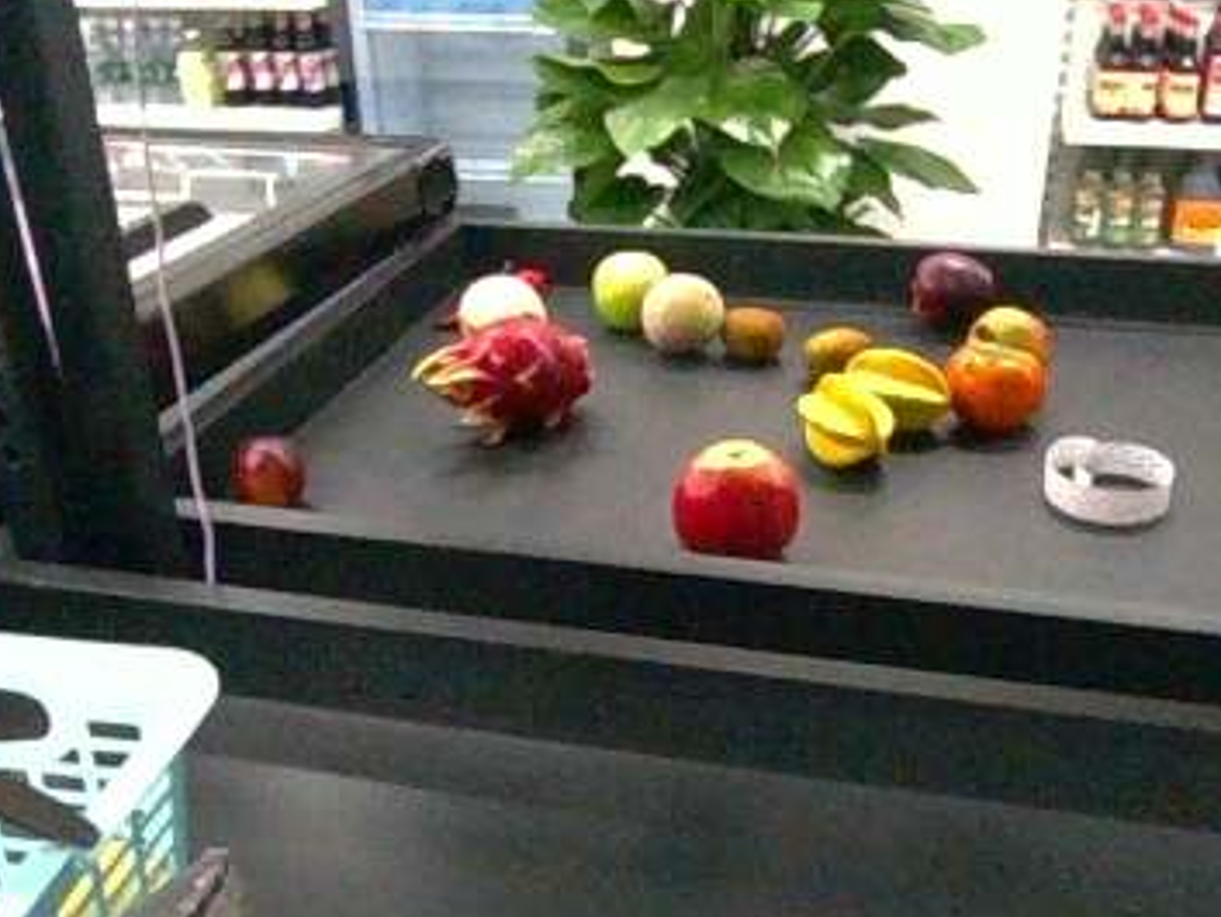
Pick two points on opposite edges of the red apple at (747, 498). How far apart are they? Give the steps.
Actual span ≈ 9.9 cm
Edge pixels: (672, 492), (800, 503)
Span in the image = √((800 − 672)² + (503 − 492)²) = 128 px
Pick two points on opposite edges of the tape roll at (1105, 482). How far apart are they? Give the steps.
Actual span ≈ 10.2 cm
Edge pixels: (1046, 480), (1174, 480)
Span in the image = 1174 − 1046 = 128 px
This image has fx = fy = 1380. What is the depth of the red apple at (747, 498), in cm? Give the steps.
Distance = focal length × actual span / span in the image = 1380 × 9.9 / 128 = 106.7 cm
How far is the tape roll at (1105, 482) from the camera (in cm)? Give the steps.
Distance = focal length × actual span / span in the image = 1380 × 10.2 / 128 = 110.0 cm
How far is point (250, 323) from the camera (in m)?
1.29
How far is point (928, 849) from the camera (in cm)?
76.2
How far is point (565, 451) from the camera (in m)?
1.25
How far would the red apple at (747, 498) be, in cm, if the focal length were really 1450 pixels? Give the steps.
Distance = focal length × actual span / span in the image = 1450 × 9.9 / 128 = 112.1 cm
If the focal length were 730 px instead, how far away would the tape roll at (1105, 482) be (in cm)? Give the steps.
Distance = focal length × actual span / span in the image = 730 × 10.2 / 128 = 58.2 cm
